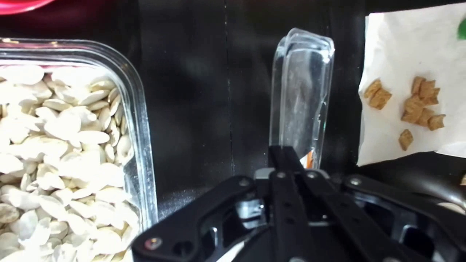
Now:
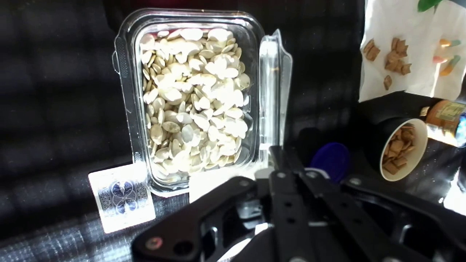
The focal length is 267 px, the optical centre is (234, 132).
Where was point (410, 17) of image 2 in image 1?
[443, 47]
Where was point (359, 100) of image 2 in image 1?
[359, 163]
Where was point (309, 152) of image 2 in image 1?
hidden
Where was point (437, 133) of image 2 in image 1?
out of view
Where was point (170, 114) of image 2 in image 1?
[7, 192]
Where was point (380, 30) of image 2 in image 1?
[391, 66]
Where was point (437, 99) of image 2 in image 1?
out of view
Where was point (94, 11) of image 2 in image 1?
out of view
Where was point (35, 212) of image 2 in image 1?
out of view
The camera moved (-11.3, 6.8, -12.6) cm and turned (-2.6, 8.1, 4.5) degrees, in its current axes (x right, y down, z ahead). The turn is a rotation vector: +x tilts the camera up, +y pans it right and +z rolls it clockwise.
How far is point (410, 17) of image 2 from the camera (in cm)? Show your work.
Match in image 1: (443, 47)
Lens distortion: small
Corrected for the turn = (443, 47) rotated by (2.6, -8.1, -4.5) degrees = (384, 28)
Shift in x = 384 - 410 = -26 px
Pixels from centre = 384 - 234 = 150 px
Depth = (focal length × move right - pixels from centre × move ahead) / shift = (267 × (-11.3) - 150 × (-12.6)) / (-26) = (-3017.1 - (-1890)) / (-26) = -1127.1 / (-26) = 43.3 cm
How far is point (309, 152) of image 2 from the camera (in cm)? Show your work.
Match in image 1: hidden, so can't triangulate
Depth ≈ 45.3 cm
